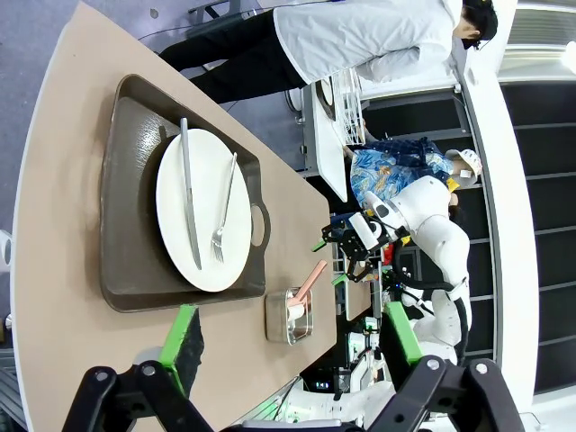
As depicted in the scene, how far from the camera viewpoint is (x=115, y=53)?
1.147 ft

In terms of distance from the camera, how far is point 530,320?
3353 millimetres

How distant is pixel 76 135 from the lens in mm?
297

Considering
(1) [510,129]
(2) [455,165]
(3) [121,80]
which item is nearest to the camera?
(3) [121,80]

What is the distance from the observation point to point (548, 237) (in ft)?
11.125

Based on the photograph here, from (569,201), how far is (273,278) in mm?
4686

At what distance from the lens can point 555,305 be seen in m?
3.209

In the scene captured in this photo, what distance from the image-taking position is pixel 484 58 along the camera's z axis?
368.0cm

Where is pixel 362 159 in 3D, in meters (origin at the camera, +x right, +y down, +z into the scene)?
(0.490, -0.396, 2.064)

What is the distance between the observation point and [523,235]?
357.9 centimetres

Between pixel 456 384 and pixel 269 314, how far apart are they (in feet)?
2.011

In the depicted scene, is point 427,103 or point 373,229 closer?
point 373,229

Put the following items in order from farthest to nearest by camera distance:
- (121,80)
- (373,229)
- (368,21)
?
(368,21) → (373,229) → (121,80)

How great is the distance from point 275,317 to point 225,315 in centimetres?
15.2

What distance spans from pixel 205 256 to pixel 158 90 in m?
0.253

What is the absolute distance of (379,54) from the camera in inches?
39.79

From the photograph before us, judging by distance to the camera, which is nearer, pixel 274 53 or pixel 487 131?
pixel 274 53

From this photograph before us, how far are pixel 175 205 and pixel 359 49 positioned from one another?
886 millimetres

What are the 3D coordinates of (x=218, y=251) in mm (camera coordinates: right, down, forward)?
(-111, 50, 521)

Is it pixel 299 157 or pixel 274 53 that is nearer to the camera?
pixel 274 53

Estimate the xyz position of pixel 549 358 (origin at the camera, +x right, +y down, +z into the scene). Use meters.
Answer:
(3.574, 1.875, 3.122)

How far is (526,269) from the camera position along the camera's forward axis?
137.74 inches

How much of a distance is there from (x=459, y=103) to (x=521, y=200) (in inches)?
73.38
